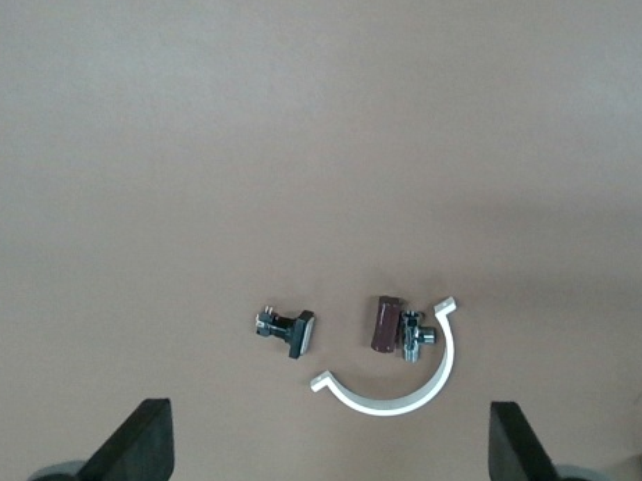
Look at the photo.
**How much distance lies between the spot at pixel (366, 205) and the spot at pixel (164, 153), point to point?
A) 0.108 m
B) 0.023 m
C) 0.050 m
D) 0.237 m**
D

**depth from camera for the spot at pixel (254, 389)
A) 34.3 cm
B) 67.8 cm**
B

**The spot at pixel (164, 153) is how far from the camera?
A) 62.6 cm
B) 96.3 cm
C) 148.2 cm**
A

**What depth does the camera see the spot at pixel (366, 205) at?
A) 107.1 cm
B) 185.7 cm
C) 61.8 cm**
C

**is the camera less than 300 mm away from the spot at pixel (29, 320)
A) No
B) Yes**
A

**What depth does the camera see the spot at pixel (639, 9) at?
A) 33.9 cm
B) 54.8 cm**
B

